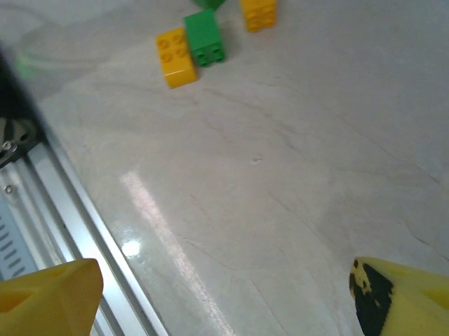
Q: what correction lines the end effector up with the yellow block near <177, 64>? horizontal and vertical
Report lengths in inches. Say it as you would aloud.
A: Left: two inches; up: two inches
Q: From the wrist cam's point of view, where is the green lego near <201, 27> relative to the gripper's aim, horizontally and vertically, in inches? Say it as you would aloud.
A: Left: one inch; up: three inches
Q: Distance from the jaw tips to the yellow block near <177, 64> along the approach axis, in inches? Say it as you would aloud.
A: Nine inches
